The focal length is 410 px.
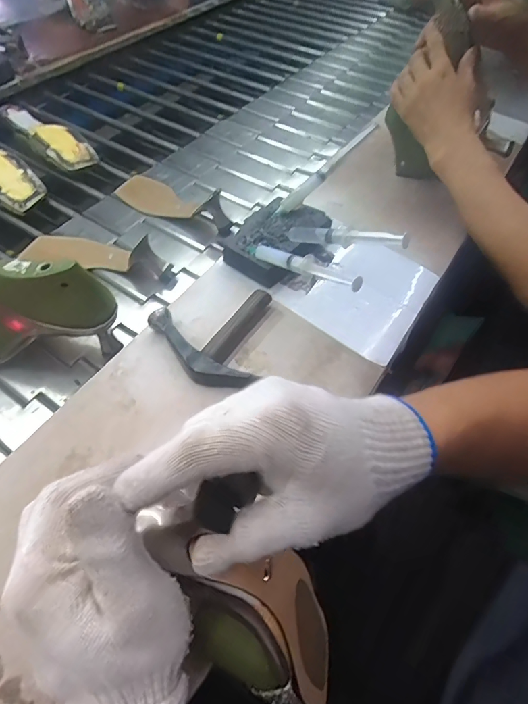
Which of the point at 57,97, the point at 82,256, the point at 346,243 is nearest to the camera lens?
the point at 346,243

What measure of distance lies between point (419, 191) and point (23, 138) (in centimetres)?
67.1

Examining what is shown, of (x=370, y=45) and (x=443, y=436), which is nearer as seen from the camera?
(x=443, y=436)

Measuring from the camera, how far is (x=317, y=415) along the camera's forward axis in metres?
0.212

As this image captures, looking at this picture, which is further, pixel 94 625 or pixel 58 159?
pixel 58 159

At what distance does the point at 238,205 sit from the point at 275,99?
1.334ft

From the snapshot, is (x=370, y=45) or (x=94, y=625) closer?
(x=94, y=625)

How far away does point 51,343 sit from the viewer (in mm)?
517

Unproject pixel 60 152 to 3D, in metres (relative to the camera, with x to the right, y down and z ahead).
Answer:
(-0.353, -0.346, 0.705)

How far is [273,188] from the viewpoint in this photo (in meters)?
0.721

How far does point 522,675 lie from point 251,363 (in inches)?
13.22

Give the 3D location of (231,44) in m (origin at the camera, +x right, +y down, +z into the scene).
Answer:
(-0.090, -0.866, 1.148)

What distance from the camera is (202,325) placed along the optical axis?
470 millimetres

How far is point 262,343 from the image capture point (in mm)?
459

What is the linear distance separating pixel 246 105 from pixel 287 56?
0.319 meters

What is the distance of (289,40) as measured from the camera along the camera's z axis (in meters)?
1.172

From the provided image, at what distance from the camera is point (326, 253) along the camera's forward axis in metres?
0.538

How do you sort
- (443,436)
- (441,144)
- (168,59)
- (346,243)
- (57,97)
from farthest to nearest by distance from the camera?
(168,59)
(57,97)
(441,144)
(346,243)
(443,436)

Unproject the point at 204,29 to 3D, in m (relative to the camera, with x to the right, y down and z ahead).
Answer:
(-0.170, -0.925, 1.168)

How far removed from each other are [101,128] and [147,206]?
33.7cm

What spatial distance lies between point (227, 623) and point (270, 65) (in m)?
1.217

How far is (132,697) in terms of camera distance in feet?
0.654

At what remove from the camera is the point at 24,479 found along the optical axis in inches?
14.40
